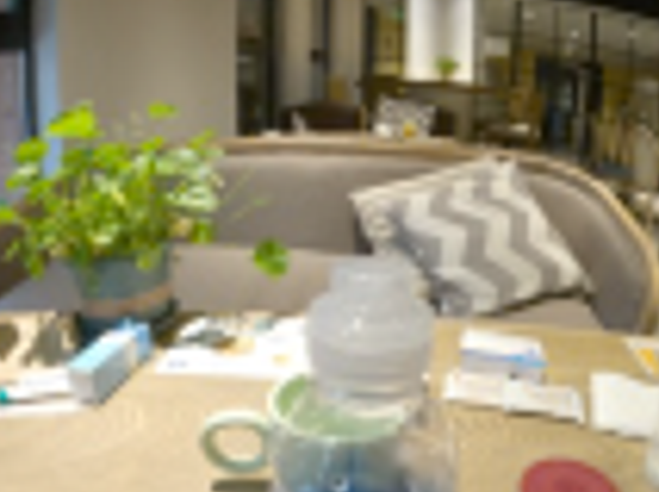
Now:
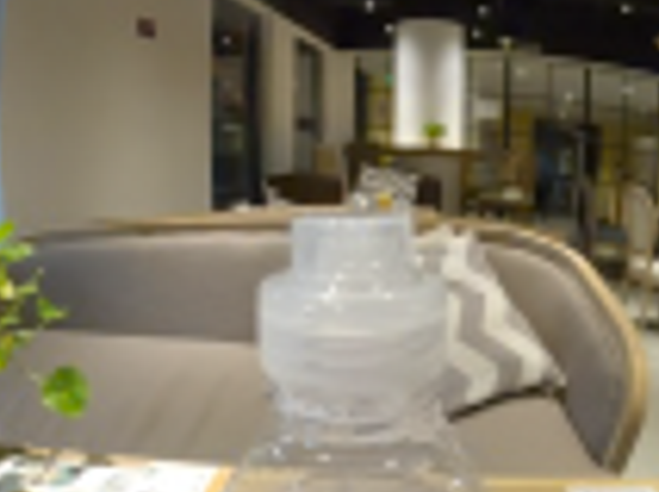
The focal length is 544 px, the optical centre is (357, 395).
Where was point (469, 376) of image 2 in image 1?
[518, 278]
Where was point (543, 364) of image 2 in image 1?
[576, 273]
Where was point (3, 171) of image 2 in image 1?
[61, 98]
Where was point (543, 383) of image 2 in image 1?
[576, 289]
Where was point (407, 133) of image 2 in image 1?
[420, 68]
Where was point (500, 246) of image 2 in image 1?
[535, 173]
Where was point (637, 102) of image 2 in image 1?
[642, 47]
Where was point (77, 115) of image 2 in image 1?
[123, 48]
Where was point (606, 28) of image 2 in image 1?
out of view
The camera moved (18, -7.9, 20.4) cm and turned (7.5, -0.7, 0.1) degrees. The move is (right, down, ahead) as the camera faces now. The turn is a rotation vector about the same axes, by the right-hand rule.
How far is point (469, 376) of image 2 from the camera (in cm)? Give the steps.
Match in image 1: (518, 278)
Lens distortion: too large to triangulate
Estimated depth ≈ 108.4 cm
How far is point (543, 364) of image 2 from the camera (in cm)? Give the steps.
Match in image 1: (576, 273)
Lens distortion: too large to triangulate
Estimated depth ≈ 112.7 cm
